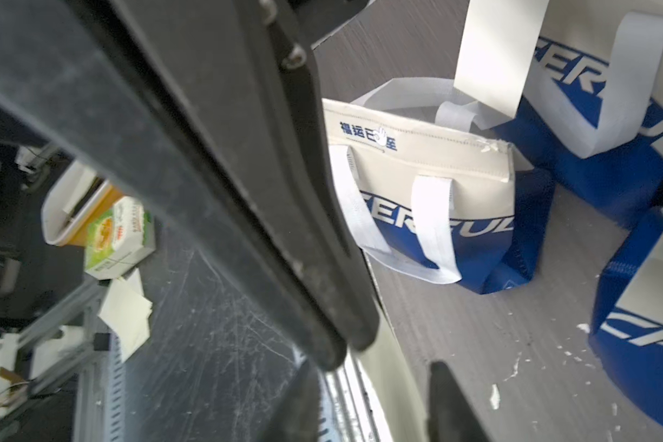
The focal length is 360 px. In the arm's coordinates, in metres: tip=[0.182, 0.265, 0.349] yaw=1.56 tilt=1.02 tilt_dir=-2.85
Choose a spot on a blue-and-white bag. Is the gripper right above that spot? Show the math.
Blue-and-white bag: pixel (445, 215)
Spot straight below the gripper: (532, 376)
Error right in the image: about -0.016 m
Error up in the image: about 0.086 m
Image right, in the arm's axes = (cos(yaw), sin(yaw)) = (cos(1.56), sin(1.56)) = (0.011, 1.000)
Image up, in the arm's axes = (-sin(yaw), cos(yaw)) = (-1.000, 0.011)
Move = error right * image right + error up * image up = -0.016 * (0.011, 1.000) + 0.086 * (-1.000, 0.011) = (-0.086, -0.015) m
New position = tip + move = (0.182, 0.265) + (-0.086, -0.015) = (0.096, 0.250) m
Distance to move = sqrt((-0.086)^2 + (-0.015)^2) = 0.087 m
Lined up (within 0.02 m)? 0.087 >= 0.02, so no
